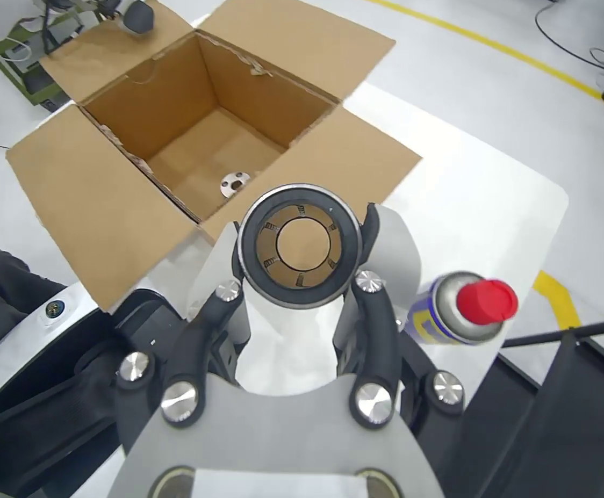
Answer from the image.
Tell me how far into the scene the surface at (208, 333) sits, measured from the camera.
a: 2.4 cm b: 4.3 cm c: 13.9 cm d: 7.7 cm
d
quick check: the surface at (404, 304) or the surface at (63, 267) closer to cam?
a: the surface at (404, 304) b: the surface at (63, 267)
a
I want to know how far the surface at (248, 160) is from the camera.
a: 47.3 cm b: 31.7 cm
a
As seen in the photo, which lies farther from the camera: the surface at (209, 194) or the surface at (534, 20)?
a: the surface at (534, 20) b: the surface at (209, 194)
a
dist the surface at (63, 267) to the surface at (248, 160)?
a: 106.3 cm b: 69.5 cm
a
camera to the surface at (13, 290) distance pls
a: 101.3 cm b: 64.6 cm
b
